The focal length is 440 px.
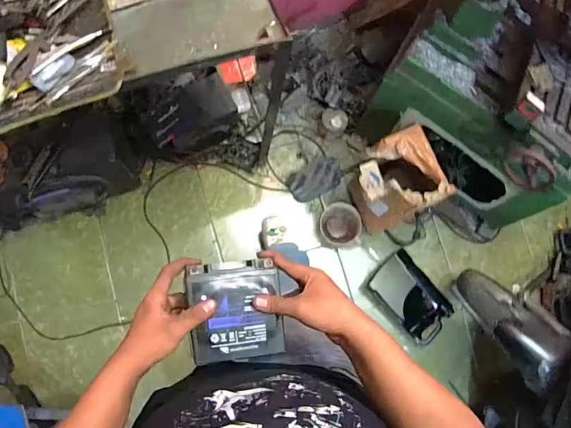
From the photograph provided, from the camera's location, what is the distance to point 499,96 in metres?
1.112

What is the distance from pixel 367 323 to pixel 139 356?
10.42 inches

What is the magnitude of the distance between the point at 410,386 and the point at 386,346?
57 millimetres

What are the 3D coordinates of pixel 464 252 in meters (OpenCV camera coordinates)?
(0.691, 0.161, 1.567)

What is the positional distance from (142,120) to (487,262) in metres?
1.466

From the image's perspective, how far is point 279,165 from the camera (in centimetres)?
154.1

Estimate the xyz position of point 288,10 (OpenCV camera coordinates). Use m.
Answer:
(0.025, -0.739, 1.467)

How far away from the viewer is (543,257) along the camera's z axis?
1589 mm

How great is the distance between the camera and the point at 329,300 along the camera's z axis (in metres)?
0.515

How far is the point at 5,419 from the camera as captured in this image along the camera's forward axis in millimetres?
888

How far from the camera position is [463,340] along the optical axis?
146.2 cm

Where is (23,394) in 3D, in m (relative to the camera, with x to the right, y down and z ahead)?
(-0.948, 0.725, 1.322)

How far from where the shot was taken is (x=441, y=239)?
5.154 ft

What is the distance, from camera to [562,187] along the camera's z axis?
3.484ft

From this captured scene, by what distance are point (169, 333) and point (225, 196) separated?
1.086 m

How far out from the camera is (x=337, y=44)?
1.574m
